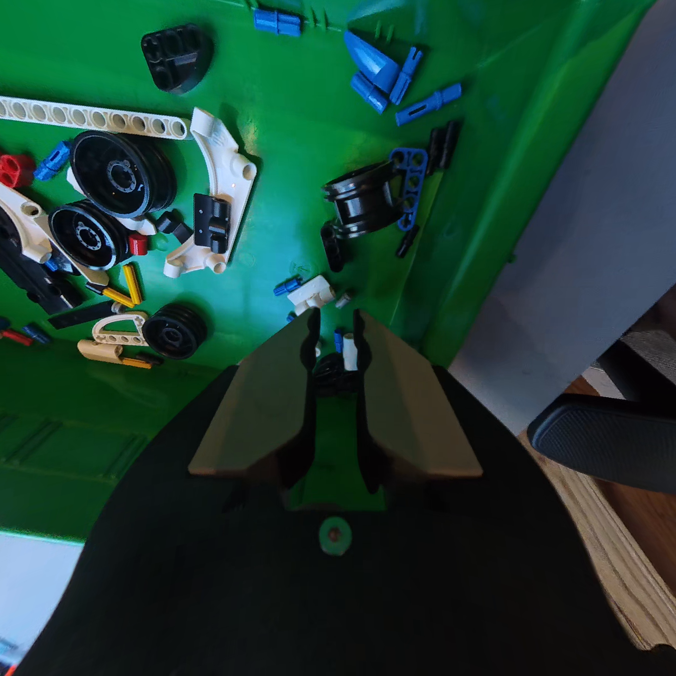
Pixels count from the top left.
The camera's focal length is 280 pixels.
- the surface at (268, 463) z distance from camera: 2.6 in
- distance the surface at (270, 425) to the surface at (492, 399): 7.1 in
- Distance (the surface at (366, 413), the surface at (617, 260)): 6.2 in
- camera proximity the surface at (522, 105) vs the surface at (456, 322): The surface at (522, 105)
- depth to the surface at (270, 425): 2.9 in
- the surface at (456, 322) to the surface at (522, 105) straight line: 2.6 in
- how much farther the surface at (617, 260) is than the surface at (366, 413): 2.5 in
- the surface at (492, 399) camera range: 7.9 in
